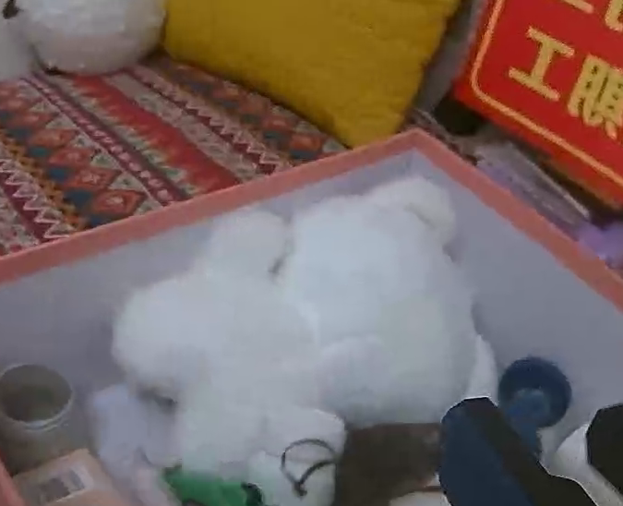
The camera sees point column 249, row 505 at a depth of 29.7 cm.
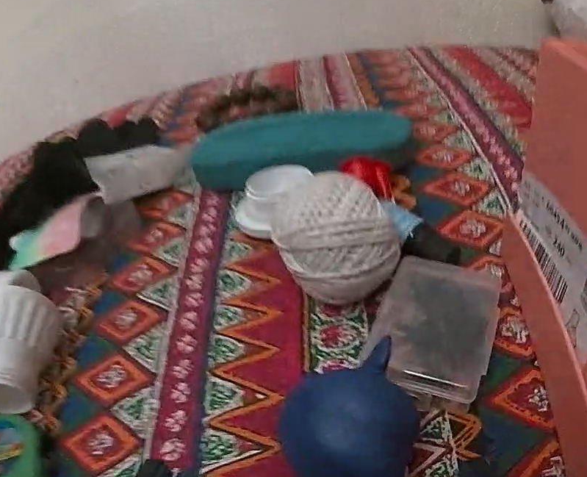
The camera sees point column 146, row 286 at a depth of 28.0 cm.
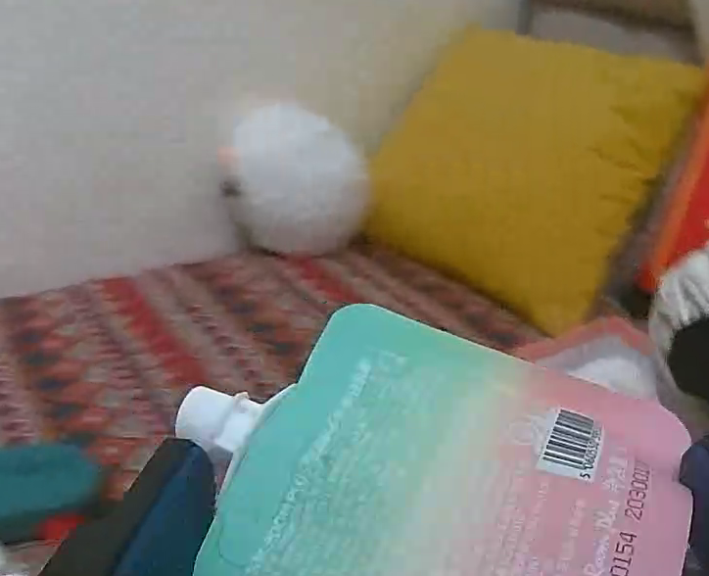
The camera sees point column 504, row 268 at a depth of 80.4 cm.
